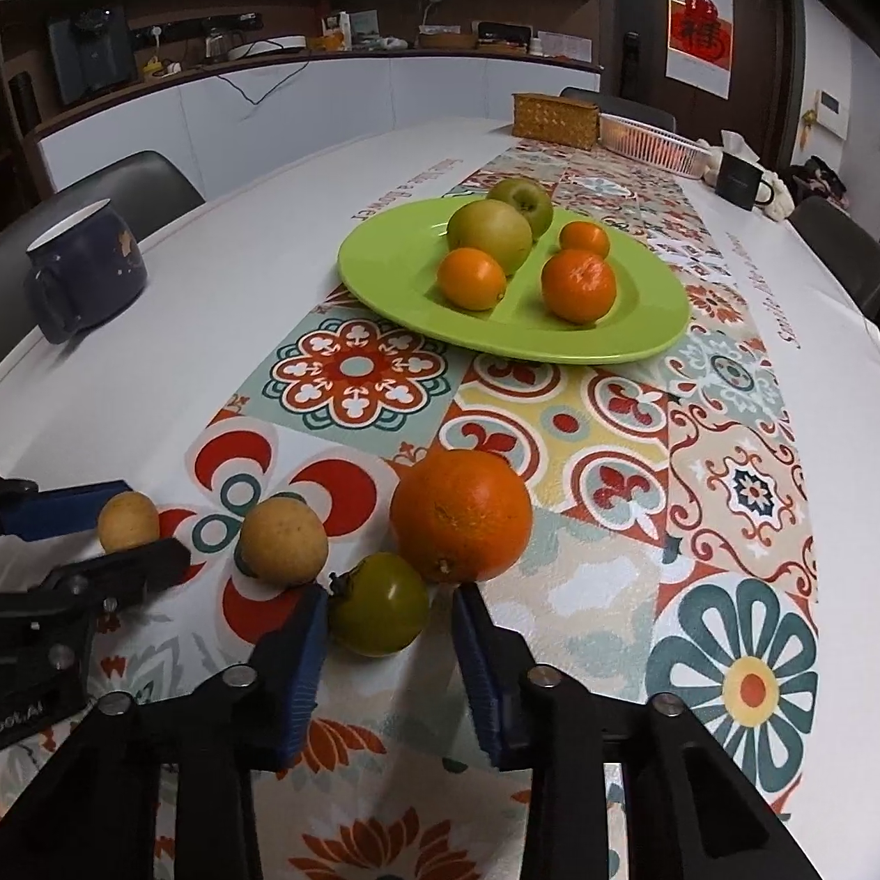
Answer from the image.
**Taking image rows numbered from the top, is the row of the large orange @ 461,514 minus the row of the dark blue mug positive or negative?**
Positive

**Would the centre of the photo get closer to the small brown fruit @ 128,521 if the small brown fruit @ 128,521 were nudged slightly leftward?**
No

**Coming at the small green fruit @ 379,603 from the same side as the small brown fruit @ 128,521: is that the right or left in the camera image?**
Left

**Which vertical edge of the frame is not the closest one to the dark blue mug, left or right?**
Right

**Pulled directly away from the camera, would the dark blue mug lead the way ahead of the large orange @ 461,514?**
Yes

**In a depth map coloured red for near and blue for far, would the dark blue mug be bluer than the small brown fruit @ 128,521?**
Yes

